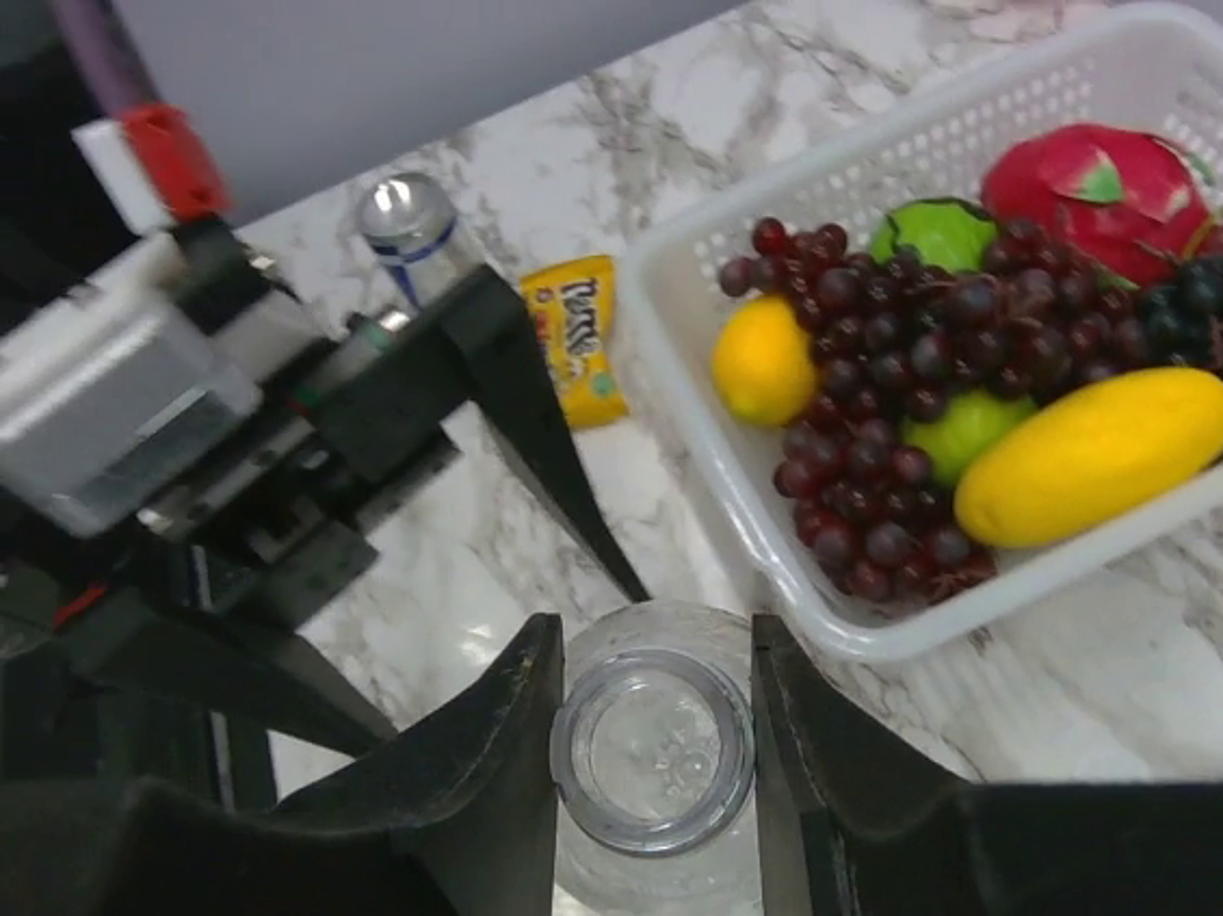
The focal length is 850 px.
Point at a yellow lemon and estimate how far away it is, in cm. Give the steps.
Position in the image: (763, 369)
Edge pixels: (736, 311), (790, 419)
Size in pixels = √((790 - 736)² + (419 - 311)²) = 121 px
Physical size ≈ 6.6 cm
Depth = focal length × physical size / size in pixels = 850 × 6.6 / 121 = 46.4 cm
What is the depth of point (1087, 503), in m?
0.350
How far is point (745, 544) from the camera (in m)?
0.366
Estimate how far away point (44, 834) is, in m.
0.034
